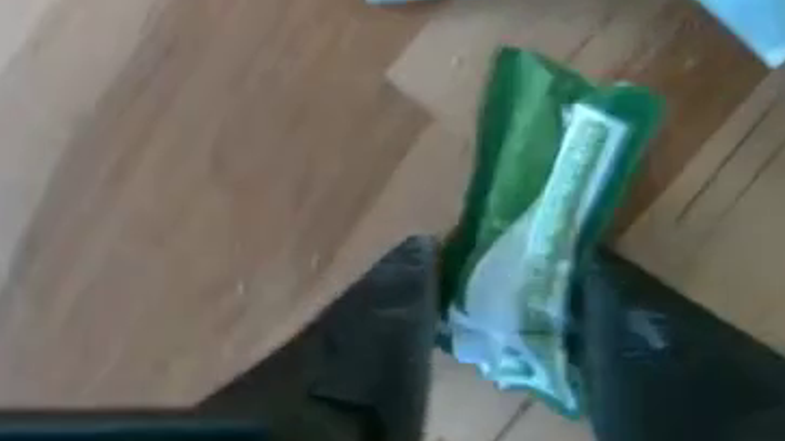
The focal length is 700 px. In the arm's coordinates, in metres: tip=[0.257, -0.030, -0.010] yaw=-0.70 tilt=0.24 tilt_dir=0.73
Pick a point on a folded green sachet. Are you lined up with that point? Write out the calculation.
Folded green sachet: pixel (543, 221)
Where the gripper would land: (511, 275)
Error right in the picture ≈ 0.003 m
Error up in the picture ≈ 0.010 m
Picture right, in the arm's axes = (cos(yaw), sin(yaw)) = (cos(-0.70), sin(-0.70)) = (0.765, -0.644)
Picture up, in the arm's axes = (-sin(yaw), cos(yaw)) = (0.644, 0.765)
Move = error right × picture right + error up × picture up = 0.003 × (0.765, -0.644) + 0.010 × (0.644, 0.765) = (0.009, 0.006) m
New position = tip + move = (0.257, -0.030) + (0.009, 0.006) = (0.266, -0.024) m
Length of the move = √(0.009² + 0.006²) = 0.011 m
Lined up (within 0.02 m)? 0.011 < 0.02, so yes
